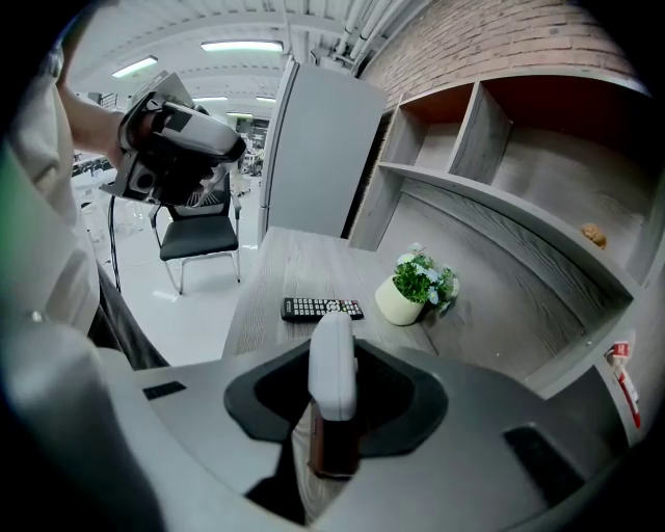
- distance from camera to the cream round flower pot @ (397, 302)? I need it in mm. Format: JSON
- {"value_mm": 357}
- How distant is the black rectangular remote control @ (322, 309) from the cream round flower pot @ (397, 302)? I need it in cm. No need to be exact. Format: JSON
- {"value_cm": 18}
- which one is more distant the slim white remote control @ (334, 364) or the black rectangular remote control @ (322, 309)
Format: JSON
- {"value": "black rectangular remote control"}
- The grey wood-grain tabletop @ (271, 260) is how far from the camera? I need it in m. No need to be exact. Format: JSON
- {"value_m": 0.44}
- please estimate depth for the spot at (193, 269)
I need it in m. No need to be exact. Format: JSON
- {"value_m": 1.12}
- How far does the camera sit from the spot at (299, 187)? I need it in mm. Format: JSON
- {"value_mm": 829}
